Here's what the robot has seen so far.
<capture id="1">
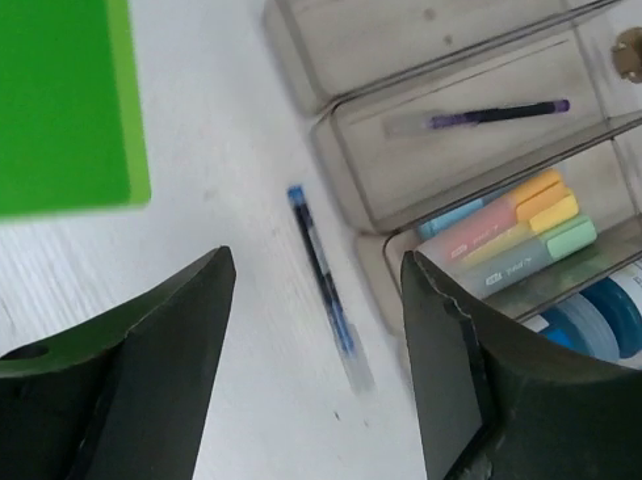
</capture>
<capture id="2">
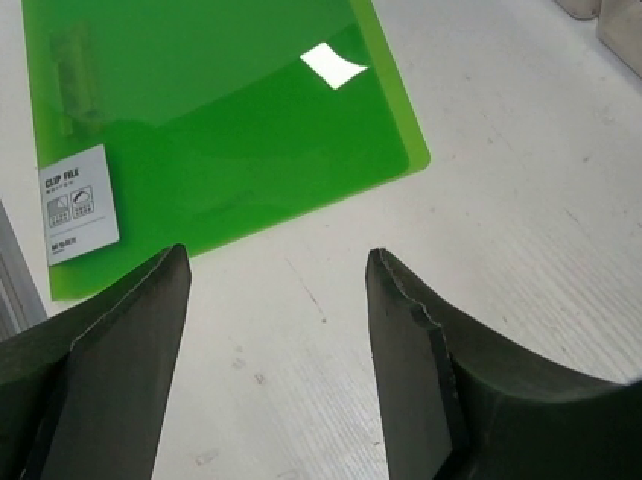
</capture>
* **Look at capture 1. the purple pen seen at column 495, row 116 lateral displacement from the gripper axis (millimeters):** right by 116
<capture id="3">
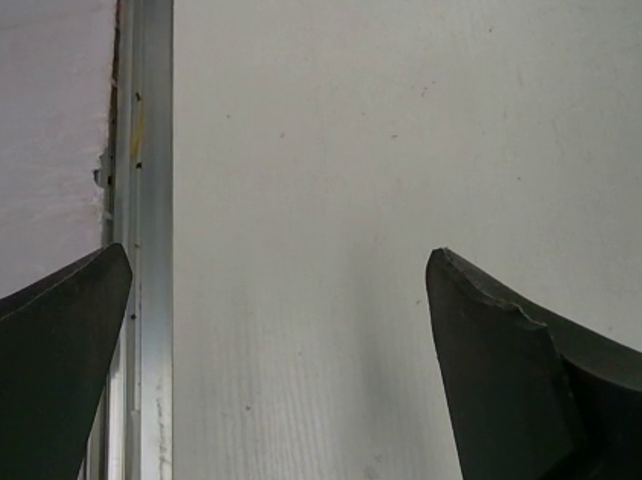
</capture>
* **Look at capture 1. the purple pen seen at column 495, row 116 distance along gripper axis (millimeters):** 196
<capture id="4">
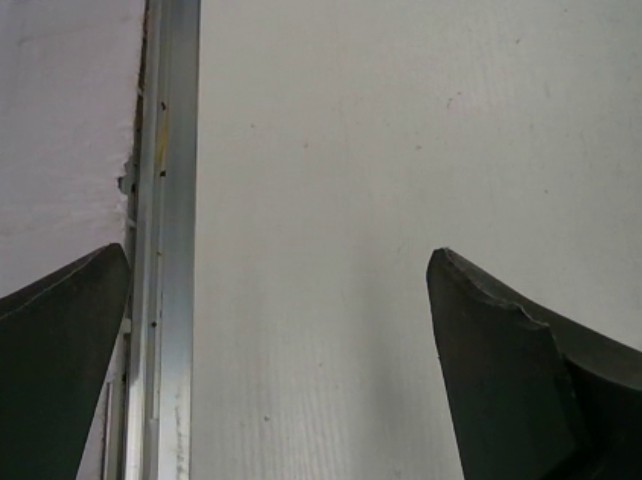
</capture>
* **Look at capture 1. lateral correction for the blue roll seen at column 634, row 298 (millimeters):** right by 192
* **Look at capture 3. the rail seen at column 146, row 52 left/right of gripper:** left
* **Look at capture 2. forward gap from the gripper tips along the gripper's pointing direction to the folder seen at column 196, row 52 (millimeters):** 248
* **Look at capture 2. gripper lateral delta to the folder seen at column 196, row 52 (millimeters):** left by 66
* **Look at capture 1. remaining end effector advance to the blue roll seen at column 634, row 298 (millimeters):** 76
